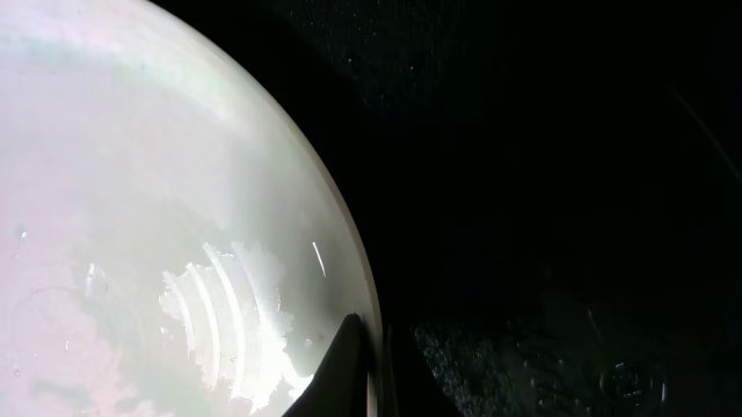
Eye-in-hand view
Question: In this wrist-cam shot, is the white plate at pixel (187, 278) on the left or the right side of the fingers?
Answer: left

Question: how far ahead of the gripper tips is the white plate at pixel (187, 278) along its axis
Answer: 1.4 centimeters

